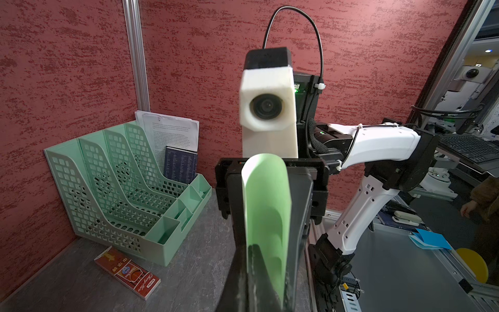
Query: narrower than 0.3 m, the dark blue booklet at 181,159?
Result: yes
Query: Compare the red packet at 137,278 with the paper at 174,131: which one is closer to the camera? Use a full sentence.
Result: Looking at the red packet at 137,278 and the paper at 174,131, what sits nearer the lens is the red packet.
Query: How far off is the dark blue booklet at 181,159 from whoever took this picture? Use a full sentence.
Result: From the viewpoint of this photo, the dark blue booklet at 181,159 is 0.709 m away.
